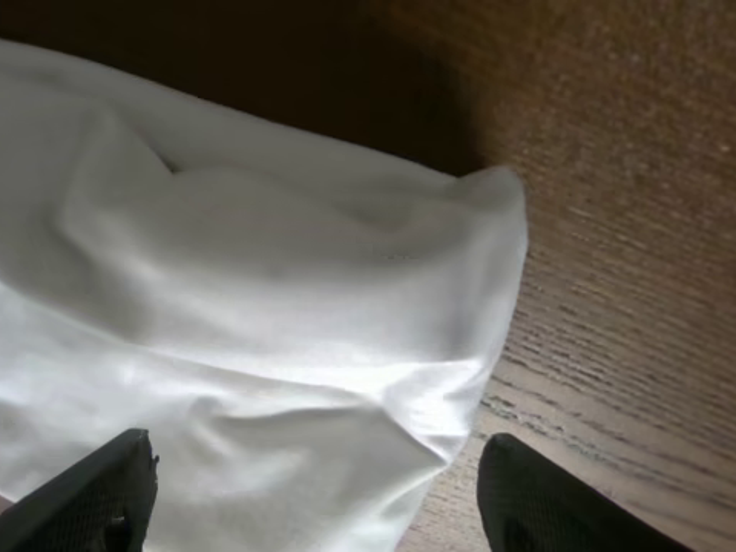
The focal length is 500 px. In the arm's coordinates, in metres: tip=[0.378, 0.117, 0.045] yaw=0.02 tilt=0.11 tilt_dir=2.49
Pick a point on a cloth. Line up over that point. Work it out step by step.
Cloth: at (267, 330)
Spot straight below the gripper: (326, 369)
Gap right in the image: about -0.015 m
Gap up in the image: about 0.011 m
Image right, in the arm's axes = (cos(yaw), sin(yaw)) = (cos(0.02), sin(0.02)) = (1.000, 0.020)
Image up, in the arm's axes = (-sin(yaw), cos(yaw)) = (-0.020, 1.000)
Move = gap right * image right + gap up * image up = -0.015 * (1.000, 0.020) + 0.011 * (-0.020, 1.000) = (-0.015, 0.011) m
New position = tip + move = (0.378, 0.117) + (-0.015, 0.011) = (0.363, 0.128) m
Distance to move = sqrt((-0.015)^2 + 0.011^2) = 0.019 m
Lined up before the move (within 0.02 m)? 0.019 < 0.02, so yes
